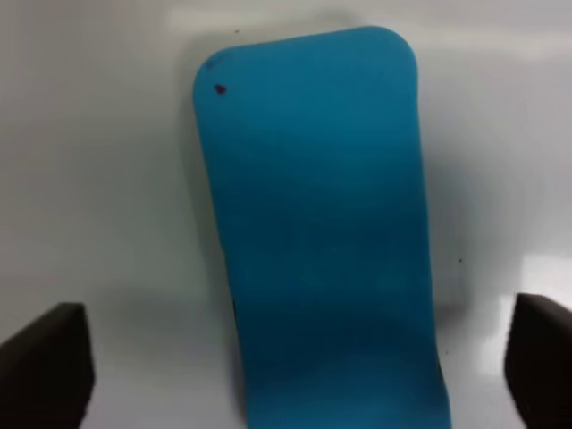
The eraser at pixel x=313, y=232 and the surface at x=444, y=201 are 3.8 centimetres apart.
The distance of the surface at x=254, y=136 from the surface at x=238, y=159 is about 0.7 centimetres.
The camera is separated from the surface at x=238, y=159 by 13.5 centimetres.
